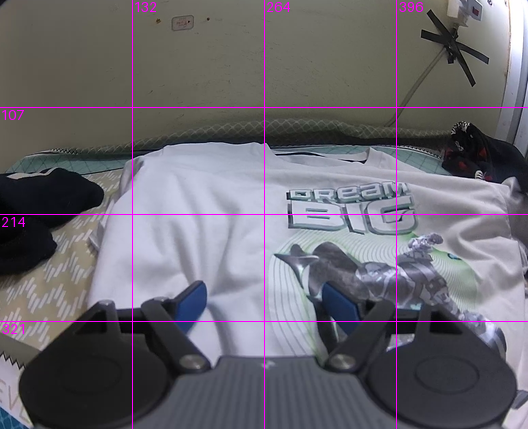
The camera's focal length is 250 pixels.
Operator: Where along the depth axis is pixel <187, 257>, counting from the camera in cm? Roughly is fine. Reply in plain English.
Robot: Depth: 16 cm.
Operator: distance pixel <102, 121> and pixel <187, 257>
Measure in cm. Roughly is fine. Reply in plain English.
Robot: Best guess: 33 cm.
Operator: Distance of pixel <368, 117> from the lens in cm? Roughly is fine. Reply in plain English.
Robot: 40 cm.
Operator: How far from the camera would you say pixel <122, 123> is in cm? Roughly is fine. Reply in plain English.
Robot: I'd say 34 cm.
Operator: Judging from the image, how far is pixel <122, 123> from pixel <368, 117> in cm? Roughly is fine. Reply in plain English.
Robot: Approximately 41 cm.
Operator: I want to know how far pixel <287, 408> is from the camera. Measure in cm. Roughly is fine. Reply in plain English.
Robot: 4 cm from the camera.
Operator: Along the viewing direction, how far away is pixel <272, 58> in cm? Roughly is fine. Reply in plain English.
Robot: Maybe 33 cm.
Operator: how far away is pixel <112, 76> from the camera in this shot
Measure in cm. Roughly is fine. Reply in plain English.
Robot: Somewhere near 30 cm.
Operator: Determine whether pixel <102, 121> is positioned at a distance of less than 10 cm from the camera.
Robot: No.
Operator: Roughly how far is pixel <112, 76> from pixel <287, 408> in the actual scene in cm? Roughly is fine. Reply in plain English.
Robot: Roughly 43 cm.
